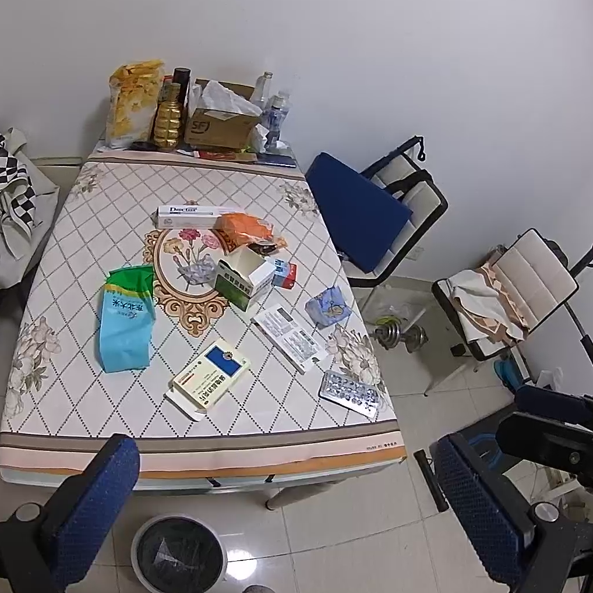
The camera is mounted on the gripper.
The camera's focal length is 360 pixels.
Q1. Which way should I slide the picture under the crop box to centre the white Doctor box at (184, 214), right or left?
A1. Right.

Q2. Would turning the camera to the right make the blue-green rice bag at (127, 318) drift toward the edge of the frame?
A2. Yes.

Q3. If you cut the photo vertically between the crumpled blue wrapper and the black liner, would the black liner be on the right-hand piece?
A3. No.

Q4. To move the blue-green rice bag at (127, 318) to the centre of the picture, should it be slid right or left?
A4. Right.

